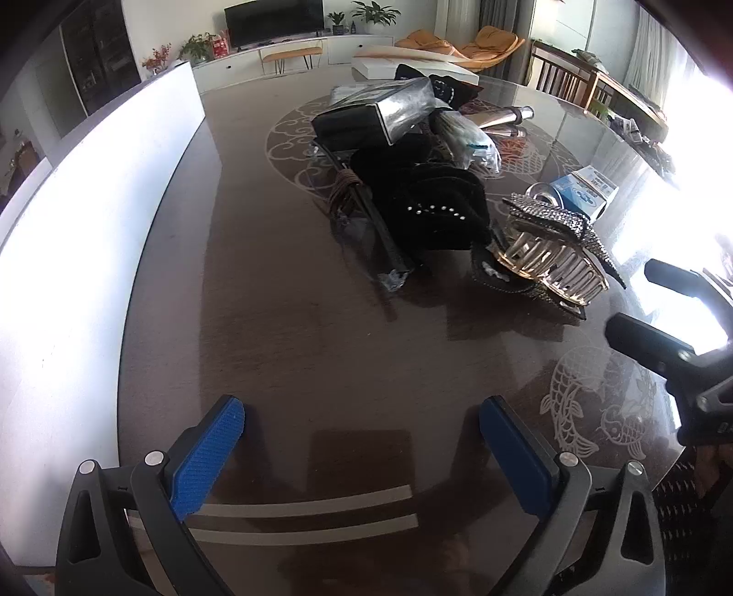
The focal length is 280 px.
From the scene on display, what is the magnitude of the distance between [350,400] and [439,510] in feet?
0.207

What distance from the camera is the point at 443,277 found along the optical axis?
5.79 inches

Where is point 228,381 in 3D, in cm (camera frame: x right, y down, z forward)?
(-6.2, 3.1, 12.2)

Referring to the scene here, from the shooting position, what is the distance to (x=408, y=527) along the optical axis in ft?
0.303

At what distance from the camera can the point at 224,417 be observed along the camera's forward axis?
9.5 centimetres

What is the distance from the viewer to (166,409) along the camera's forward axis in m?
0.115

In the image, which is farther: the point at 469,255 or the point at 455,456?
the point at 469,255

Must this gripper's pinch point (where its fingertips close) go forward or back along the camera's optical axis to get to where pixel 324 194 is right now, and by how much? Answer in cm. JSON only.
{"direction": "forward", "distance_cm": 4.9}

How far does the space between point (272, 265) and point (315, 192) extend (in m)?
0.066

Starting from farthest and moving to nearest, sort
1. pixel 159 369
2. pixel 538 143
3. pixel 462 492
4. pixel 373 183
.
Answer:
pixel 538 143 → pixel 373 183 → pixel 159 369 → pixel 462 492

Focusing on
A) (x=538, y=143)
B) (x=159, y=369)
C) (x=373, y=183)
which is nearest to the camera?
(x=159, y=369)

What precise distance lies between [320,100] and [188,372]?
12.73 inches

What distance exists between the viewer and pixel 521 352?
12.7 cm

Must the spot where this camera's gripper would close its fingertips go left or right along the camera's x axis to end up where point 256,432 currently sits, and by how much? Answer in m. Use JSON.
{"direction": "left", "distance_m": 0.045}

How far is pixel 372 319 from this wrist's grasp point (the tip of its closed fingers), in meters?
0.034

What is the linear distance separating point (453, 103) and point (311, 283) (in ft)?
0.942

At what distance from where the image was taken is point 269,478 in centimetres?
10.3

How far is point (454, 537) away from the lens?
0.291 ft

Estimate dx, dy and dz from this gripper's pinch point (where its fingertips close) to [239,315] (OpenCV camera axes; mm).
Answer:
(-62, -35, 8)

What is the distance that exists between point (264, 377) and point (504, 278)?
0.408 ft

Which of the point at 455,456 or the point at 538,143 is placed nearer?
the point at 455,456

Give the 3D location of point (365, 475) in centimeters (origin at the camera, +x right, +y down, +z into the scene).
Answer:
(0.3, 6.5, 10.4)

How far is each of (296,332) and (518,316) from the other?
0.116 m

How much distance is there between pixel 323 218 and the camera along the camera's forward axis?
6.60 inches

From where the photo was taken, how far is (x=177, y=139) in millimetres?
212

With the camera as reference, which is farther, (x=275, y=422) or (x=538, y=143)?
(x=538, y=143)

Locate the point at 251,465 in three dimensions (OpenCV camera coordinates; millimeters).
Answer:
(-47, 64, 105)
